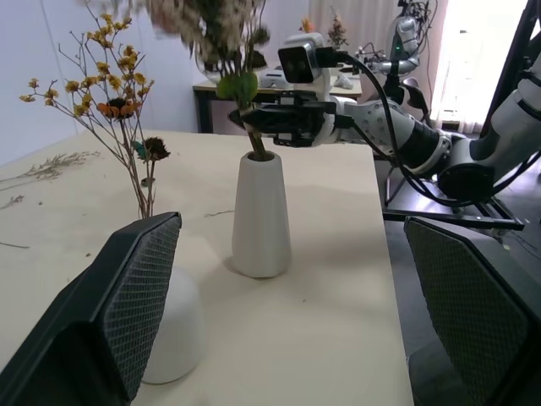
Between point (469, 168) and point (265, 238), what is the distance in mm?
269

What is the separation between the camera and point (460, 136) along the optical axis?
0.445 m

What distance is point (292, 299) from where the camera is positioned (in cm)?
37.6

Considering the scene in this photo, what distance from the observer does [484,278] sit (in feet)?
0.220

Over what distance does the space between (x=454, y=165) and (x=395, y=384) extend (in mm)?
275

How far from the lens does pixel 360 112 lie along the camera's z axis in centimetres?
41.5

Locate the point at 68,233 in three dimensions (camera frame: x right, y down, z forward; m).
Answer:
(-0.297, 0.044, 0.492)

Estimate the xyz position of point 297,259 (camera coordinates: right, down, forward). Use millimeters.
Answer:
(37, 72, 436)

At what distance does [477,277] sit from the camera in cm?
6.9

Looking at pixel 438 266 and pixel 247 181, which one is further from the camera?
pixel 247 181

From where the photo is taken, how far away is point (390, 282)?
0.397 metres

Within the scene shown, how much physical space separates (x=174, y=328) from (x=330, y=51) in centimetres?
32.0

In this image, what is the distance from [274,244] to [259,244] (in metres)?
0.017

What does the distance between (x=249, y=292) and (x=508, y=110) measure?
365 millimetres

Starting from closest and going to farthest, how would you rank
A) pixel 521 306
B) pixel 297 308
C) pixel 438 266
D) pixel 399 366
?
pixel 521 306
pixel 438 266
pixel 399 366
pixel 297 308

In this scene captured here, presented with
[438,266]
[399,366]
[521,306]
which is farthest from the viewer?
[399,366]

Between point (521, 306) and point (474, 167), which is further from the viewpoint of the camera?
point (474, 167)

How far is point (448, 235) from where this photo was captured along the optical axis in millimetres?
82

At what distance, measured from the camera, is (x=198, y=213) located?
1.762ft

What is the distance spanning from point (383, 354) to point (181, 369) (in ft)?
0.601

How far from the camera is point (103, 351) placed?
2.37 inches

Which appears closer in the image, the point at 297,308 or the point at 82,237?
the point at 297,308

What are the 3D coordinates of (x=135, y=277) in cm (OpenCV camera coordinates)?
(-2.8, 1.6, 7.0)
